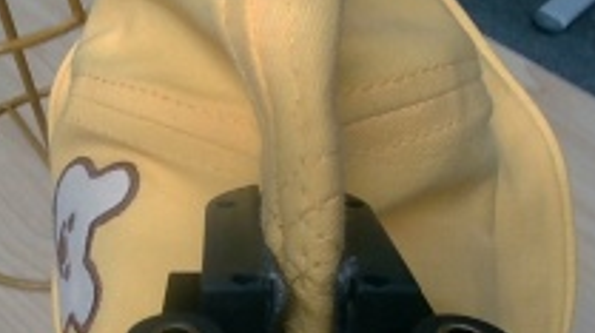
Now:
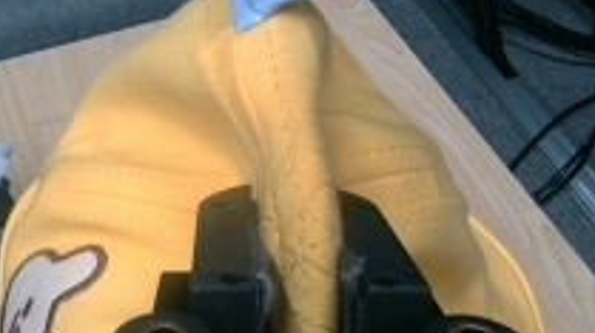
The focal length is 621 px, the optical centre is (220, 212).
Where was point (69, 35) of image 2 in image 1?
out of view
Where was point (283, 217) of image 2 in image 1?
moved
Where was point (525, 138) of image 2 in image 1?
out of view
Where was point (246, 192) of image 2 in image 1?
moved
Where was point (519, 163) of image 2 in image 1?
hidden
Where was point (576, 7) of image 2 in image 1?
out of view
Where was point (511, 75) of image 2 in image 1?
out of view
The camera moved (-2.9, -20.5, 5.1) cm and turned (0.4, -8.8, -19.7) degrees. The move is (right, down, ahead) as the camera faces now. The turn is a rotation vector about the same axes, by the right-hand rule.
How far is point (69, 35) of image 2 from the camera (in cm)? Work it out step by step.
Match in image 1: out of view, so can't triangulate
Depth by eye ≈ 136.1 cm
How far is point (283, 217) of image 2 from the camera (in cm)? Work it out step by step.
Match in image 1: it moved, so can't triangulate
Depth by eye ≈ 9.0 cm
